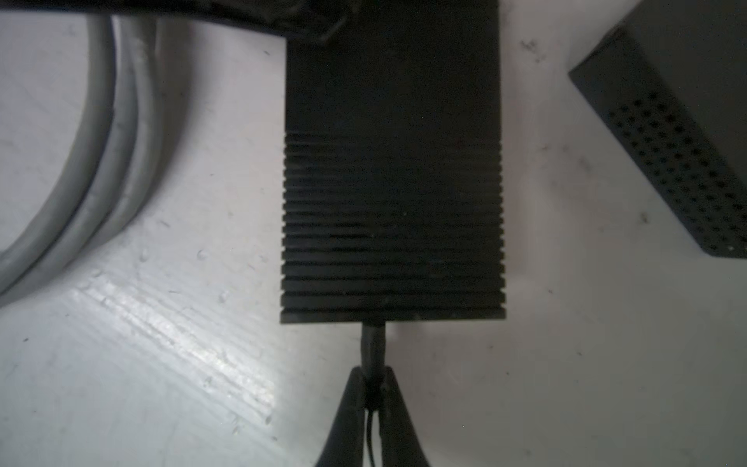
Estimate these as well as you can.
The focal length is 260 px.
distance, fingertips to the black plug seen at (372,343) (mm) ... 21
